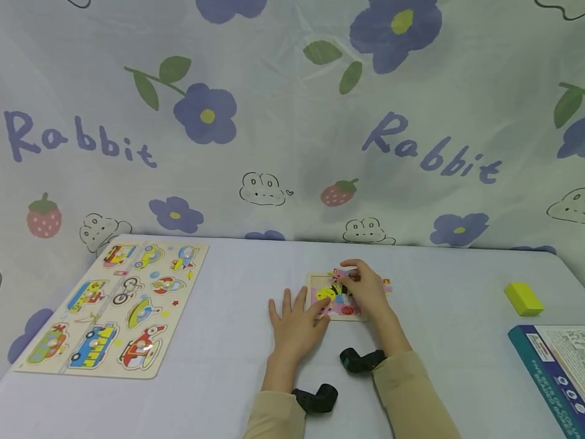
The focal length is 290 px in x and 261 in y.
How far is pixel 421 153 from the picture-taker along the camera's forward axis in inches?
18.84

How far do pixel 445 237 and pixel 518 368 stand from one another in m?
0.28

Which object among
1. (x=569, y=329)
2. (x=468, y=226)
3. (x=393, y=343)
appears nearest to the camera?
(x=393, y=343)

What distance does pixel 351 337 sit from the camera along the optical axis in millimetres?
475

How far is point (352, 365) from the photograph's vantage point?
43.5 cm

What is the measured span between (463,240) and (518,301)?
16.1cm

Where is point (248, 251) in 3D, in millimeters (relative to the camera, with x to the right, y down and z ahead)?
(-97, 79, 647)

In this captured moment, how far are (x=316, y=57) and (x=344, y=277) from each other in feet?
1.30

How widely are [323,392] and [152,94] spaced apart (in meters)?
0.54

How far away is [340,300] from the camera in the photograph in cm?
53.4

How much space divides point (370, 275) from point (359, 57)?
363 mm

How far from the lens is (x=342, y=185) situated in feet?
1.80

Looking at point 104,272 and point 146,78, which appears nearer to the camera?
point 146,78

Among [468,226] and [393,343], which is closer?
[393,343]

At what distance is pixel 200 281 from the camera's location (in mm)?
577

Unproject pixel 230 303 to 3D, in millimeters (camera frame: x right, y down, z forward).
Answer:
(-115, 172, 537)

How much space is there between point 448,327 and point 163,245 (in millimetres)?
596

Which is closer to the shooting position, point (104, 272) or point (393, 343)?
point (393, 343)

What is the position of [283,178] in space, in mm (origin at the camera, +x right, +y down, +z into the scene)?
(-16, -84, 530)

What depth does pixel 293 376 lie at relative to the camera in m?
0.41

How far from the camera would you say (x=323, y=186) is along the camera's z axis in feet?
1.78

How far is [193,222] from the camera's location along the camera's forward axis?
64.6 cm

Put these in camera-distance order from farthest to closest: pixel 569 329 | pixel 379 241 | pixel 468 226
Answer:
pixel 379 241 → pixel 468 226 → pixel 569 329
